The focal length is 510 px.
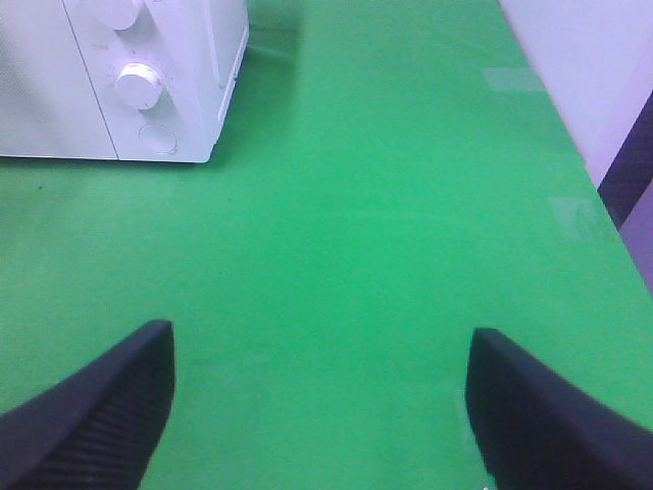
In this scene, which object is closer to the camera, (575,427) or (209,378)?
(575,427)

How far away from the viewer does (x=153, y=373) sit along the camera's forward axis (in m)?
0.102

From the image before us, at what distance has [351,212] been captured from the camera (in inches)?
19.38

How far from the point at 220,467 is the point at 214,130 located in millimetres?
323

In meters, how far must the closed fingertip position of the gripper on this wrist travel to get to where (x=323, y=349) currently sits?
0.277

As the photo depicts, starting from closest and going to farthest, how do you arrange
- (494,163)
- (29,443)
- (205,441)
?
(29,443) → (205,441) → (494,163)

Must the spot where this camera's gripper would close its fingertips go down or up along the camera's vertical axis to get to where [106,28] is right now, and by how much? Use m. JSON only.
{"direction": "up", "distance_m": 0.192}

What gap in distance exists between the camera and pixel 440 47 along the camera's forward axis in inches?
27.99

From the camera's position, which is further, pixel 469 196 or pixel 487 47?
pixel 487 47

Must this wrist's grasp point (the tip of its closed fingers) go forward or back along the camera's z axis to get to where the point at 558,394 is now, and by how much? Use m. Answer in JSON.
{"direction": "back", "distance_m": 0.030}

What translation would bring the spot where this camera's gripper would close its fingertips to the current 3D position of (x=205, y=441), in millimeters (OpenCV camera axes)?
(-82, 113, 225)

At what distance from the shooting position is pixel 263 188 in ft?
1.690

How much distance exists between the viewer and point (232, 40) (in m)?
0.602

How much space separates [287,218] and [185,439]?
8.39 inches

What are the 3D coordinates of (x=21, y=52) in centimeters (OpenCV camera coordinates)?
(-25.8, -14.7, 43.5)

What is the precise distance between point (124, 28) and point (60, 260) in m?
0.205

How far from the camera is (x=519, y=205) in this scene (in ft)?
1.641

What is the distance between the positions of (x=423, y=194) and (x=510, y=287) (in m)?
0.128

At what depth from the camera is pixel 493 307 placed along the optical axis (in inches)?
16.44

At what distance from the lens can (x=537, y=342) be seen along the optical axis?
15.61 inches

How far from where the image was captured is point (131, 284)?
433 mm

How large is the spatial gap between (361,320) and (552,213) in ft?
0.735

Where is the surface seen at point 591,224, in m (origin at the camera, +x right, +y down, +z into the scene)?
(0.248, -0.002, 0.484)

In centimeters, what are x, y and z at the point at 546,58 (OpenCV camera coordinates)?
(28.5, -21.8, 67.0)

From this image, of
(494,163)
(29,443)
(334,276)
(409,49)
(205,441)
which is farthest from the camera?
(409,49)

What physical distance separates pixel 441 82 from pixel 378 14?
0.199 metres

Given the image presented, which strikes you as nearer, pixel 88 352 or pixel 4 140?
pixel 88 352
